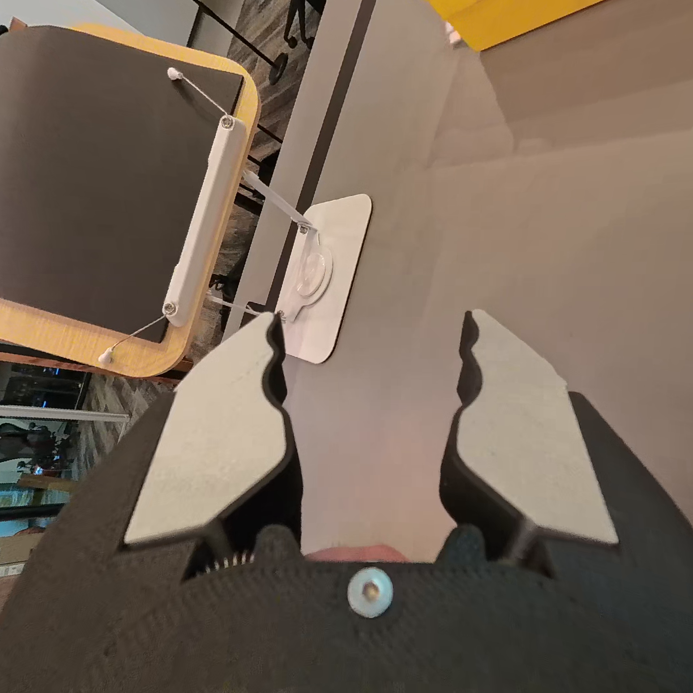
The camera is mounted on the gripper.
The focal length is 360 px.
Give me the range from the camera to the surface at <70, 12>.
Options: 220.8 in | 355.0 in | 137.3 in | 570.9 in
137.3 in

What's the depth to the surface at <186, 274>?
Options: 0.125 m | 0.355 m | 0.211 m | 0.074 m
0.355 m

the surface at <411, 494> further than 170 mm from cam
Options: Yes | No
Yes

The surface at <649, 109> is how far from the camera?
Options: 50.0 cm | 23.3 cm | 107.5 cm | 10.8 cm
23.3 cm

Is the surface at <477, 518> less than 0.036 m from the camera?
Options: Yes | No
No

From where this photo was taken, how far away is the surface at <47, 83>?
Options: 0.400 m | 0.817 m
0.400 m

